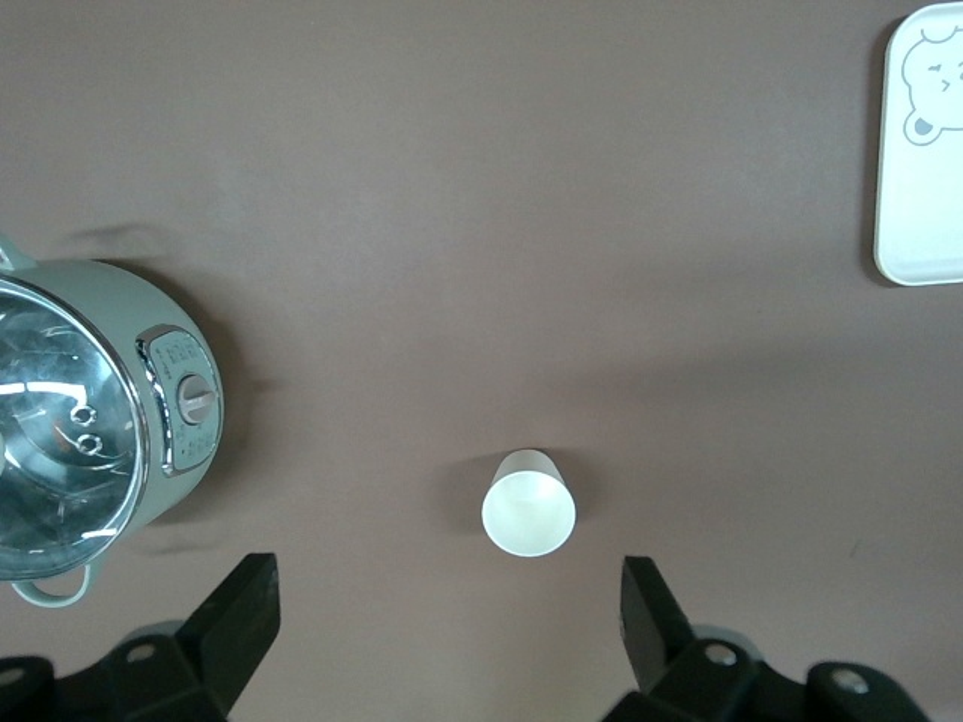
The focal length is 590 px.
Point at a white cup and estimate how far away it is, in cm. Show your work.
Pixel: (530, 504)
Opposite edges: (484, 527), (565, 484)
Apparent size = √((565 - 484)² + (527 - 484)²) = 92 px
Physical size ≈ 7.6 cm
Distance = focal length · physical size / apparent size = 590 · 7.6 / 92 = 48.7 cm
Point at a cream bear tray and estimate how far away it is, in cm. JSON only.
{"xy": [921, 143], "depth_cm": 48.6}
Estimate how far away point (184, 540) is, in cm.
59.3
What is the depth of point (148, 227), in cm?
53.0
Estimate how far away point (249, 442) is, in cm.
56.8
